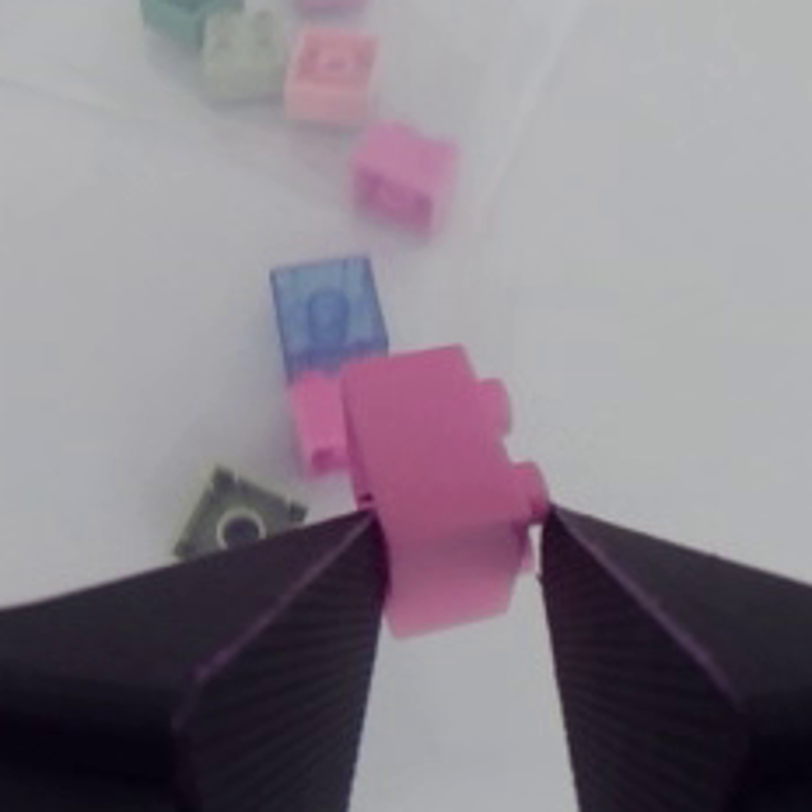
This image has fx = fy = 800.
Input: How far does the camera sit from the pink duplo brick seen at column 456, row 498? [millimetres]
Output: Close to 101 millimetres.
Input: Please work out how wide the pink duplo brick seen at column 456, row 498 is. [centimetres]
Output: I'd put it at 2 centimetres.
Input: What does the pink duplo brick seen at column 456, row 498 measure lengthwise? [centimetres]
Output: Roughly 4 centimetres.
